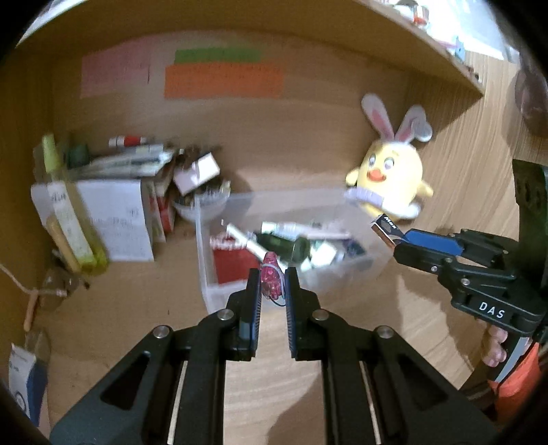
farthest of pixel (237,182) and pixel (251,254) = pixel (237,182)
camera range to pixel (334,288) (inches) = 10.4
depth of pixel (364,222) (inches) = 12.5
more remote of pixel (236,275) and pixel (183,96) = pixel (183,96)
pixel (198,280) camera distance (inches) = 10.5
